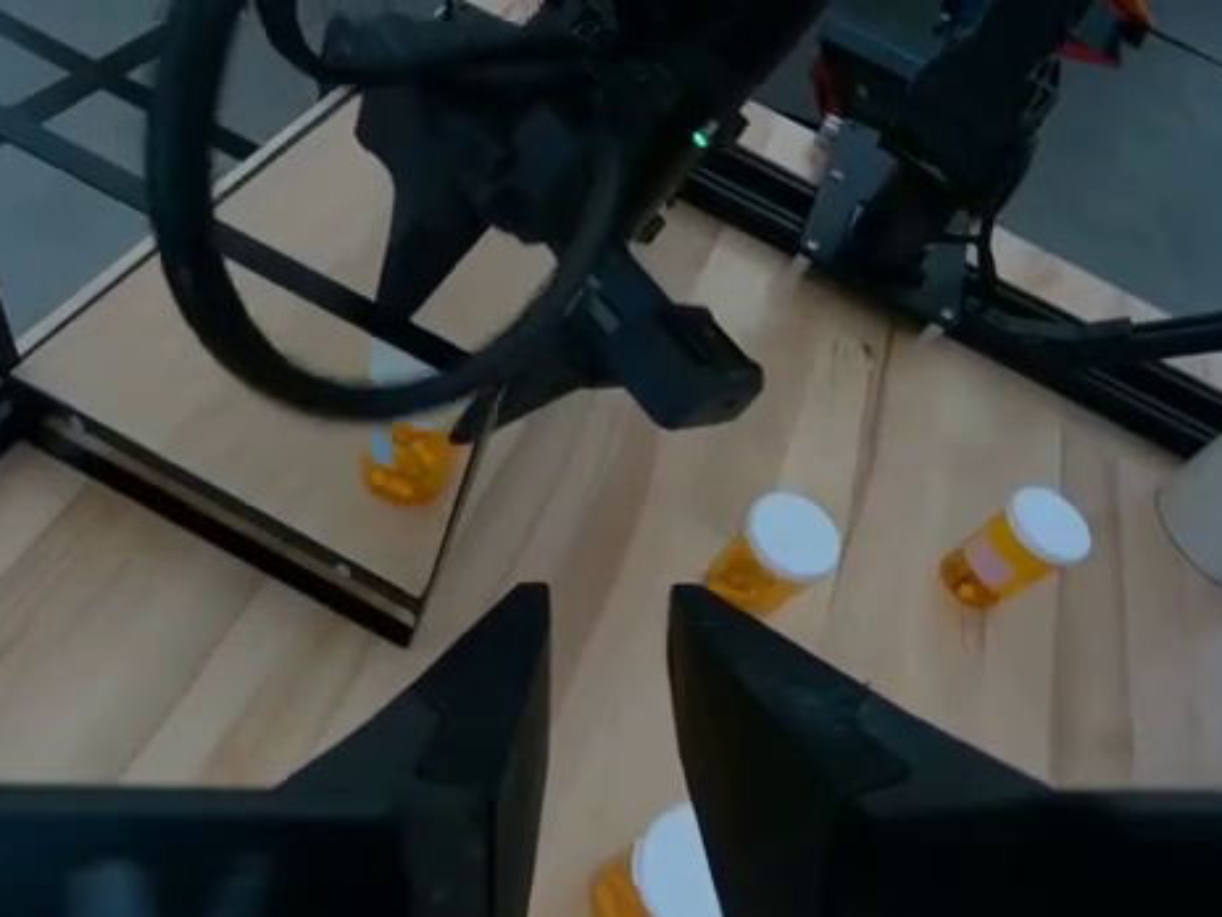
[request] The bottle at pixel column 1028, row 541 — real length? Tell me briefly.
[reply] It's 77 millimeters long.
